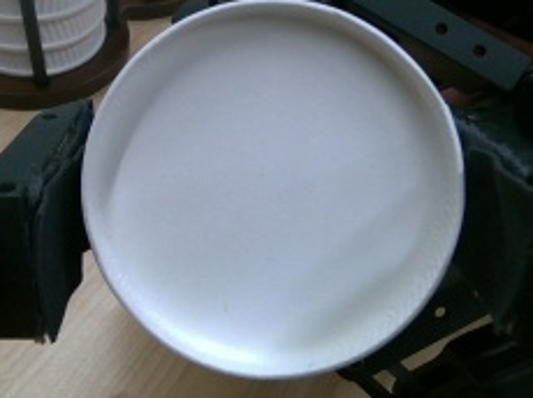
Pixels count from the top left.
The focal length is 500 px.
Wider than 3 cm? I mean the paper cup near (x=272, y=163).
Yes
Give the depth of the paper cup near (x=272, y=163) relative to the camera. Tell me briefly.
Around 8.7 cm.
